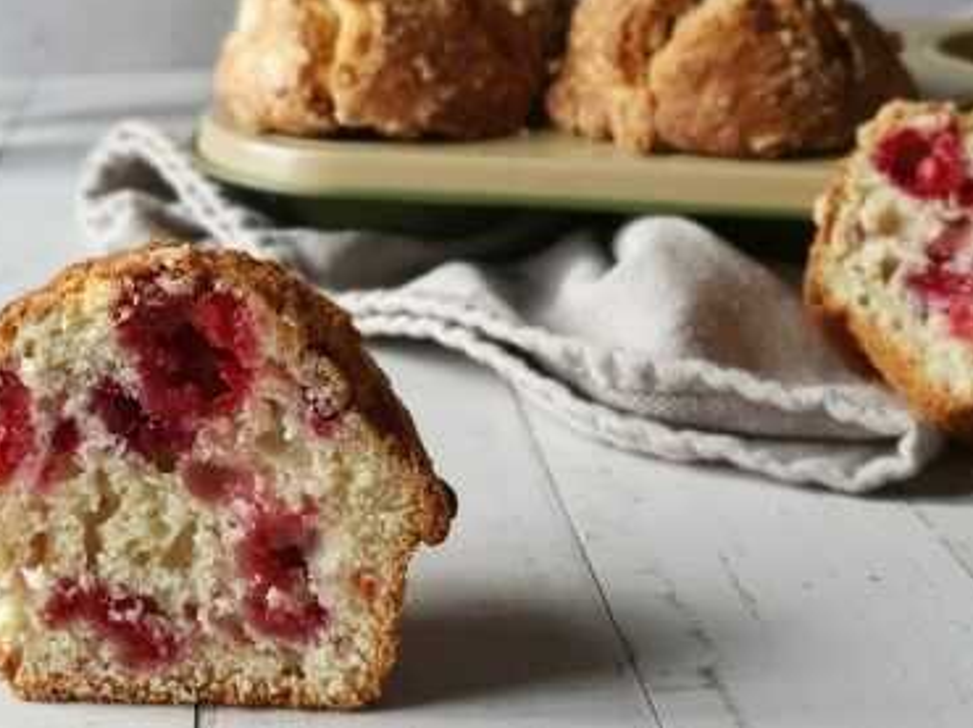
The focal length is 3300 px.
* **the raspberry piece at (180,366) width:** 0.9 in.
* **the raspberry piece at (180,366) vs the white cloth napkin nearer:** The raspberry piece.
